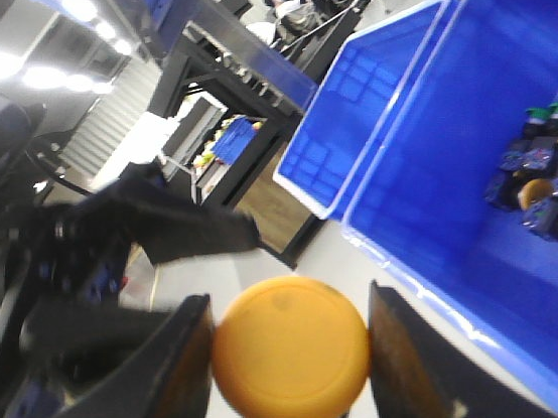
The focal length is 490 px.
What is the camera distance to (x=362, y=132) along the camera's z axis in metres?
1.004

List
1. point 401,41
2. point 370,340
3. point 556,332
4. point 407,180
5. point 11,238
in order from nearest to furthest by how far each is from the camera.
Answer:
point 370,340 < point 11,238 < point 556,332 < point 407,180 < point 401,41

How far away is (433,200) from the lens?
0.587 metres

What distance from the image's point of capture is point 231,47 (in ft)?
3.432

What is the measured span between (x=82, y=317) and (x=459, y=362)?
15.3 centimetres

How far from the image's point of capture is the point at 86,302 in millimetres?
199

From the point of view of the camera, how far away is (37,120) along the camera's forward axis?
23.8 centimetres

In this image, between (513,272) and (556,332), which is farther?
(513,272)

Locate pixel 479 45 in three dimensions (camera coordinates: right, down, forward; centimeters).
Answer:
(23.2, -18.8, 56.4)

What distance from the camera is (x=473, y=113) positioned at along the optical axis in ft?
1.896

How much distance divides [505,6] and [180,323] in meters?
0.594

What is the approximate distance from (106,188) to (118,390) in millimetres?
179

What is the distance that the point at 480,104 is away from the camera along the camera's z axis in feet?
1.894

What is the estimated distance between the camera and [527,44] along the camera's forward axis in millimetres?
574

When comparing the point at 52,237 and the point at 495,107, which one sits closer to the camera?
the point at 52,237

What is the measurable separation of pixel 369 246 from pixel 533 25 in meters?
0.336

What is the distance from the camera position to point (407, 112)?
0.563 metres

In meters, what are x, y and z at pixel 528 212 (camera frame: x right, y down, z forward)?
(0.258, 0.003, 0.510)

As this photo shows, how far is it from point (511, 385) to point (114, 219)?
379mm

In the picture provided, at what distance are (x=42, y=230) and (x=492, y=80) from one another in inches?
20.92

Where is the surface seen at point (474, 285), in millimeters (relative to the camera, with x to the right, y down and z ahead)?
(224, 87, 567)

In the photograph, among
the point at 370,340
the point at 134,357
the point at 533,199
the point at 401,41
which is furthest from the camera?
the point at 401,41

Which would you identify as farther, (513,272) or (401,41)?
(401,41)
